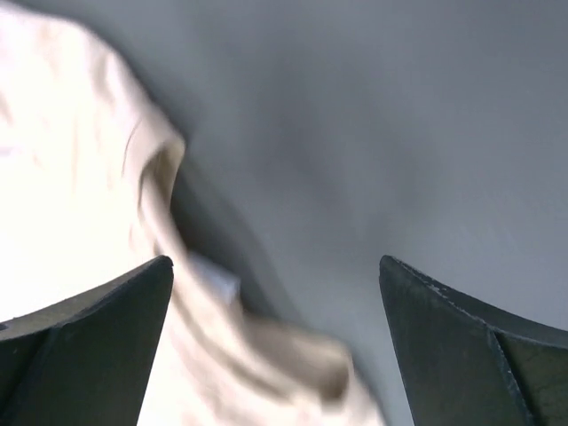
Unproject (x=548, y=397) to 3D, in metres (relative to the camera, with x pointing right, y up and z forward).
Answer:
(0.045, -0.030, 0.058)

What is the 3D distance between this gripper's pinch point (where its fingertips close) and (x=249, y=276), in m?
0.054

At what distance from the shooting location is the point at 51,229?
222 mm

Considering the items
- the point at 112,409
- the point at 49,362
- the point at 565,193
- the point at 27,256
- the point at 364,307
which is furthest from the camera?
the point at 27,256

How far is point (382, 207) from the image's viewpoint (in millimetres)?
172

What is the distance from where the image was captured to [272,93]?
0.565 ft

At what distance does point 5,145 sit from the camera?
0.702 feet

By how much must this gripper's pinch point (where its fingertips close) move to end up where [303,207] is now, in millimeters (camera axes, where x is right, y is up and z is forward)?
(14, 25, 32)

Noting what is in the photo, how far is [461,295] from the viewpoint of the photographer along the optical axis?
0.100m

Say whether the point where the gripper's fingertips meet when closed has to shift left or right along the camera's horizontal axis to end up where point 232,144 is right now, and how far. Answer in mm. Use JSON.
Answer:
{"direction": "left", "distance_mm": 23}

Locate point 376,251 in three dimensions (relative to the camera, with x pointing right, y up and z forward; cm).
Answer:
(4.7, -1.8, 17.7)

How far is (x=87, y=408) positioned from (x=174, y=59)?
0.161m

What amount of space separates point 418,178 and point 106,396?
0.149 metres

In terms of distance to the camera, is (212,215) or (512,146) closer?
(512,146)

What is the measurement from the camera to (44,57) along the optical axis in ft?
0.626

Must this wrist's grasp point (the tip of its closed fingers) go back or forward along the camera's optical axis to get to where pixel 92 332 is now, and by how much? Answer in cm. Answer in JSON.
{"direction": "back", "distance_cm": 6.4}

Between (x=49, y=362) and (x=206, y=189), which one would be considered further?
(x=206, y=189)

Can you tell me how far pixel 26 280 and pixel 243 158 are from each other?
0.183m

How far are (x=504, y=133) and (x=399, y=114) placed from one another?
0.150 ft

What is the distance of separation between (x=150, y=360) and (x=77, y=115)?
15.0cm

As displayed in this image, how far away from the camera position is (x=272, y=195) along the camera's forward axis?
184 millimetres

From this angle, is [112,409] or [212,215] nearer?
[112,409]

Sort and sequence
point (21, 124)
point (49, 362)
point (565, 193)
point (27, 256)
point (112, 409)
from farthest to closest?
point (27, 256) > point (21, 124) > point (565, 193) > point (112, 409) > point (49, 362)

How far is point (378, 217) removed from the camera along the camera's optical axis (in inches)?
6.83

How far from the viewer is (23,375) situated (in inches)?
2.46

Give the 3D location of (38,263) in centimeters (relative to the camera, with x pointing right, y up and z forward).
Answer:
(-16.5, -3.2, 23.2)

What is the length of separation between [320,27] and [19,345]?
0.531ft
